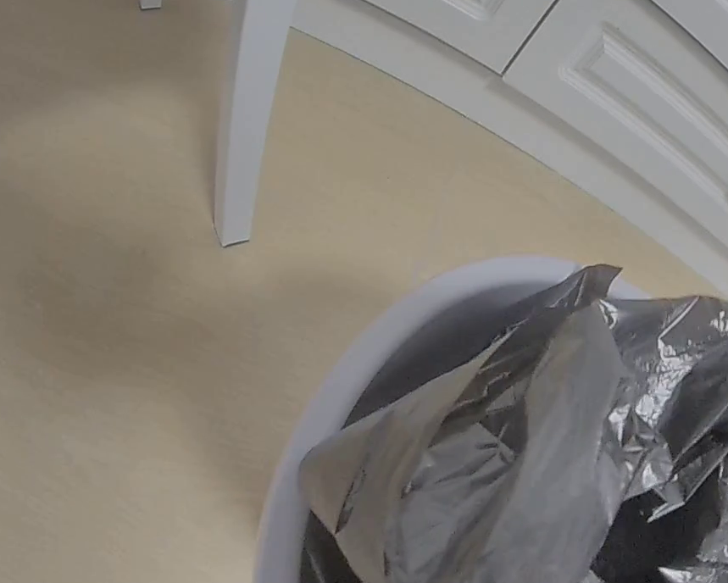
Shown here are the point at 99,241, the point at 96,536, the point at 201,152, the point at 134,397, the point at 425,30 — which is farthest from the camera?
the point at 425,30

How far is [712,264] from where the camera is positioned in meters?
0.58

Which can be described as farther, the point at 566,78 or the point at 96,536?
the point at 566,78

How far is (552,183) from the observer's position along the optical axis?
575 millimetres

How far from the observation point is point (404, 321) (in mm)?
127

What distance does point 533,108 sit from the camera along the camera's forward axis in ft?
1.71

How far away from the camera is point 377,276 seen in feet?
1.37

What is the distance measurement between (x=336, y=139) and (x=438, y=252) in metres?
0.17

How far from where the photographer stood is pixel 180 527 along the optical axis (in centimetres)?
27.7

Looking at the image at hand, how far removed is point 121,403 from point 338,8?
0.50 meters

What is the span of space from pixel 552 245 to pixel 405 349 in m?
0.46

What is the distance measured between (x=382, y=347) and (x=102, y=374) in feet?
0.92

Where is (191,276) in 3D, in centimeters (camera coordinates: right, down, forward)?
(-14.4, -1.4, 36.3)

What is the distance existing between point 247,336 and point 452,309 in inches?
9.99

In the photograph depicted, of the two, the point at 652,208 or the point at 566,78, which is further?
the point at 652,208

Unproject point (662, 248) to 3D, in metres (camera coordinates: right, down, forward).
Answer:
(0.471, -0.079, 0.604)

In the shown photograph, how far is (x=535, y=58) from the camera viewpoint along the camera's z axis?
0.46 meters

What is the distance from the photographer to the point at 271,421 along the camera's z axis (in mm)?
330

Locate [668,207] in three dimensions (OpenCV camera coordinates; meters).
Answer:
(0.436, -0.134, 0.545)

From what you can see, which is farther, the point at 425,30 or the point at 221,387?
the point at 425,30

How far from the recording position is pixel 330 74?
1.739 feet

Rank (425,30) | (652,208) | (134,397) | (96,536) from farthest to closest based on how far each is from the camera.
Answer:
1. (652,208)
2. (425,30)
3. (134,397)
4. (96,536)

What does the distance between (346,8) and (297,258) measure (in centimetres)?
33.6
